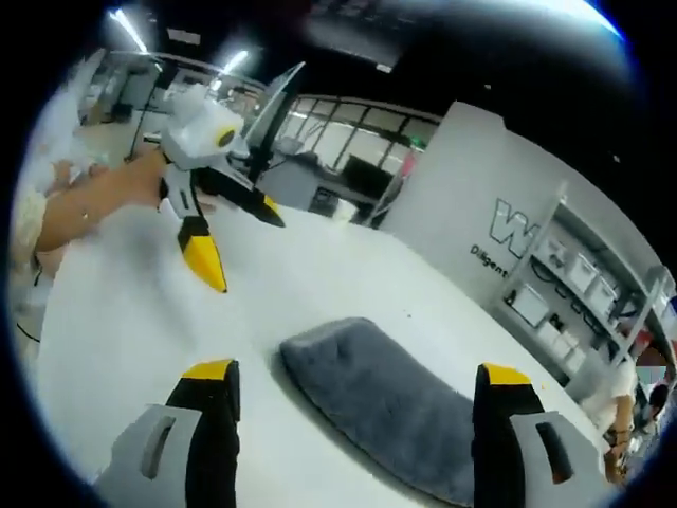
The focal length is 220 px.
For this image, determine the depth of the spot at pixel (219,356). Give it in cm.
Close to 17.4 centimeters.
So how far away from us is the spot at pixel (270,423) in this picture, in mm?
It's roughly 145 millimeters from the lens.
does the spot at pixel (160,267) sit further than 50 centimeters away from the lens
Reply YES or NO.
NO
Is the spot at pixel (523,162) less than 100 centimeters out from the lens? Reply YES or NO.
NO
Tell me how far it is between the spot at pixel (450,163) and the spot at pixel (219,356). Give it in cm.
Close to 293.2 centimeters.
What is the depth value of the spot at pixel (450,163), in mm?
Depth: 2402 millimeters.
